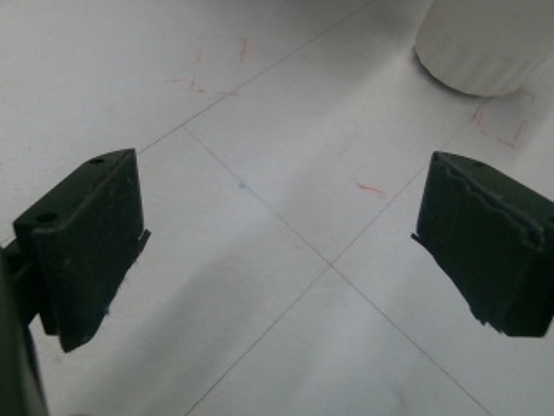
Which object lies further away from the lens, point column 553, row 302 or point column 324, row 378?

In terms of distance to the camera, between point column 553, row 302 and point column 324, row 378 the larger belongs to point column 324, row 378.

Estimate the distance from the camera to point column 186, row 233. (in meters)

Relative to the camera, point column 186, row 233 sits at a depth of 0.148 m.

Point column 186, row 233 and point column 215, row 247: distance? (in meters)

The real-world distance between point column 186, row 233 and point column 215, row 247 is approximately 0.013 m.

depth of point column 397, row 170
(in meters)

Point column 397, row 170 has a depth from the camera of 0.178 m.

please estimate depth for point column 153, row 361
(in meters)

The picture puts point column 153, row 361 at a depth of 0.124 m.

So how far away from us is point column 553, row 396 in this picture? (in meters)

The depth of point column 553, row 396 is 0.139 m.

